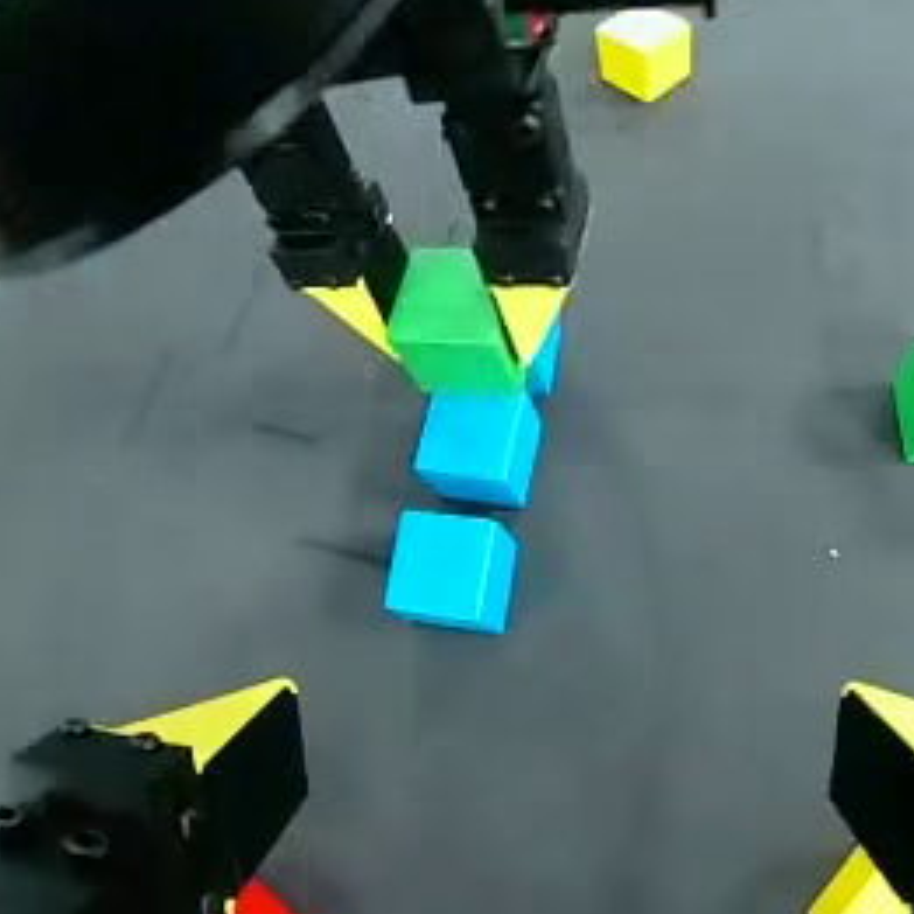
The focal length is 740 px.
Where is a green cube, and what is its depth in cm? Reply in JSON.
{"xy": [449, 337], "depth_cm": 18.1}
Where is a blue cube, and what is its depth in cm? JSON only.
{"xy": [449, 565], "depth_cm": 20.8}
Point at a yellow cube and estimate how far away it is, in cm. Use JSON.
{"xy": [646, 50], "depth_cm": 27.9}
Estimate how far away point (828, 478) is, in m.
0.230
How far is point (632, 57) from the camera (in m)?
0.287
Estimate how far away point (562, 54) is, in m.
0.328
